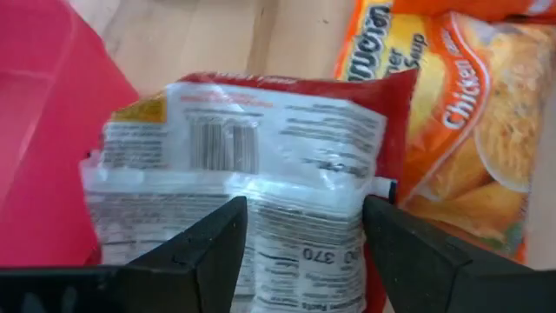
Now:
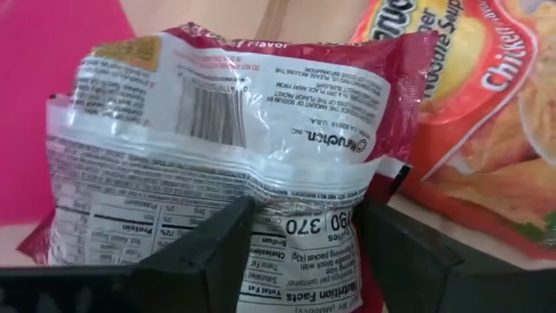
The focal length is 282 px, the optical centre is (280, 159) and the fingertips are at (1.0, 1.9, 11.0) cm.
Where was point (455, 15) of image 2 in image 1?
[420, 52]
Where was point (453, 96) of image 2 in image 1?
[420, 134]
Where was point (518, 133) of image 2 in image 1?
[476, 162]
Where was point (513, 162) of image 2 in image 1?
[473, 187]
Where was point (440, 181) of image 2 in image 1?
[415, 206]
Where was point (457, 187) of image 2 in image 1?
[431, 212]
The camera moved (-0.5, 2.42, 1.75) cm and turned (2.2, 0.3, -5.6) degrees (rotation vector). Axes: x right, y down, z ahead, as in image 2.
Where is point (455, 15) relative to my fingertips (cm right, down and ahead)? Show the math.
In image 1: (420, 52)
Lens distortion: small
With the camera's turn undone = (420, 52) rotated by (-2.2, -0.3, 5.6) degrees = (425, 78)
Shift in y = 78 − 15 = 63 px
Pixels from centre = 78 − 159 = -81 px
Depth = (focal length × move down − pixels from centre × move ahead) ÷ shift = (282 × 2.42 − (-81) × 1.75) ÷ 63 = (682.44 − (-141.75)) ÷ 63 = 824.19 ÷ 63 = 13.1 cm
Right of the camera ≈ 8.3 cm
Down from the camera ≈ -6.8 cm
From the fingertips = (right, down, depth) − fingertips = (8.3, -6.8, 13.1) − (1.0, 1.9, 11.0) = (7.3, -8.7, 2.1) cm
Between the fingers? no
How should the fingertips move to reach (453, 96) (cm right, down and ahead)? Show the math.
In image 1: (420, 134)
Lens distortion: small
With the camera's turn undone = (420, 134) rotated by (-2.2, -0.3, 5.6) degrees = (419, 159)
Shift in y = 159 − 96 = 63 px
Pixels from centre = 159 − 159 = 0 px
Depth = (focal length × move down − pixels from centre × move ahead) ÷ shift = (282 × 2.42 − 0 × 1.75) ÷ 63 = (682.44 − 0) ÷ 63 = 682.44 ÷ 63 = 10.8 cm
Right of the camera = (x − centre x) × depth ÷ focal length = (453 − 280) × 10.8 ÷ 282 = 6.6 cm
Down from the camera = (y − centre y) × depth ÷ focal length = (96 − 159) × 10.8 ÷ 282 = -2.4 cm
From the fingertips = (right, down, depth) − fingertips = (6.6, -2.4, 10.8) − (1.0, 1.9, 11.0) = (5.6, -4.3, -0.2) cm
Between the fingers? no
